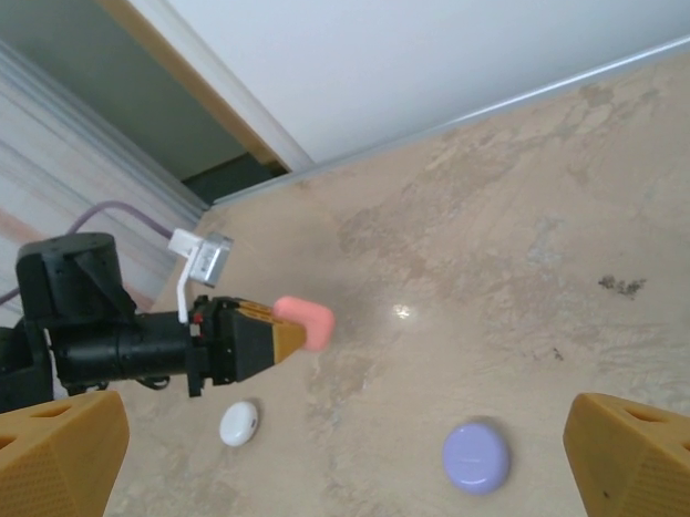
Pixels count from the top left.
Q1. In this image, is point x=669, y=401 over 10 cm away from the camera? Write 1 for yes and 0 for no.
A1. 1

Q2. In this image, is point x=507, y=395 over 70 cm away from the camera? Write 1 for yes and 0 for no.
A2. 0

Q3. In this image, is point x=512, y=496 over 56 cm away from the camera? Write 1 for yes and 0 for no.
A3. 0

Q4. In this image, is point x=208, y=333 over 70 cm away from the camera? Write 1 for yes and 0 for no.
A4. 0

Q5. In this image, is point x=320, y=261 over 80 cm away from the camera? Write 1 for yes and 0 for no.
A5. 0

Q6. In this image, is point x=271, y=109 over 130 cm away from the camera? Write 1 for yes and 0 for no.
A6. 0

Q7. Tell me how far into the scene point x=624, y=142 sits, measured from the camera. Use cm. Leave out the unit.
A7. 41.9

